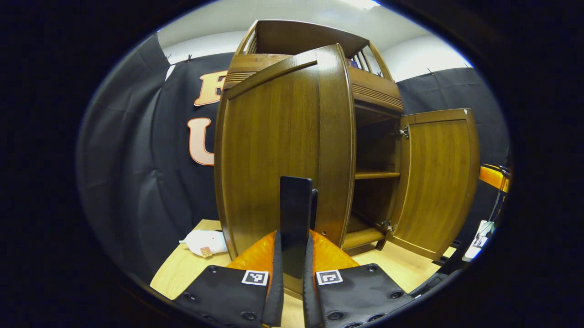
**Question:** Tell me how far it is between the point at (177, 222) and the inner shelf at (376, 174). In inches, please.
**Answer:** 45.2

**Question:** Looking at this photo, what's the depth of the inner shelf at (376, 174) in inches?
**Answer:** 15.6

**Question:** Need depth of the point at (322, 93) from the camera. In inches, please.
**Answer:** 5.5

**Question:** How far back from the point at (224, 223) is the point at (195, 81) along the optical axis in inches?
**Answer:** 14.5

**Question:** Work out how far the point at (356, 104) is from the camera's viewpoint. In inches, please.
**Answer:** 14.0

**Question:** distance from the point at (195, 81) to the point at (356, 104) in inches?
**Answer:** 40.8

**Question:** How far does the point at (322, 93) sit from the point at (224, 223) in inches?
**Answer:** 14.8

